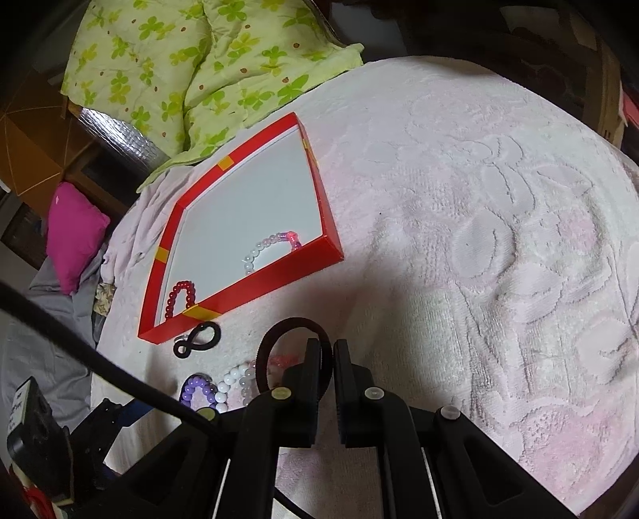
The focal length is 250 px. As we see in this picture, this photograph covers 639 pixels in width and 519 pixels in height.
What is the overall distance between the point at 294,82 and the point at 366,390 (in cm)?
62.7

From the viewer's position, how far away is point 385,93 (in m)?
0.27

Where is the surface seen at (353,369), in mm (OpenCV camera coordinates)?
(12, 36, 95)

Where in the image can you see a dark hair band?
(276, 339)

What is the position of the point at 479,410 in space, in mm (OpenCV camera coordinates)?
(80, 67, 95)

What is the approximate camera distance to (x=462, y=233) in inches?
5.61

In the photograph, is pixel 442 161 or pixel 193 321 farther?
pixel 193 321

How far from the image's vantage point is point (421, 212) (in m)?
0.17

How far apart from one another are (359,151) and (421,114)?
9.1 cm

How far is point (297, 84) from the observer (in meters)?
0.43

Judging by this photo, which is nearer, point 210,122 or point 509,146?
point 509,146

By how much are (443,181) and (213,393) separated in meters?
0.26

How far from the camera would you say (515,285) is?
0.363 ft

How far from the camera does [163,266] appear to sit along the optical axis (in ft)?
1.02

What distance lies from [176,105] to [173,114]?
0.03 metres

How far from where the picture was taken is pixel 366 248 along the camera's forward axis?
17.5 centimetres

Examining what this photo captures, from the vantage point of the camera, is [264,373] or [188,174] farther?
[188,174]

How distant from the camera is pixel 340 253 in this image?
6.80 inches
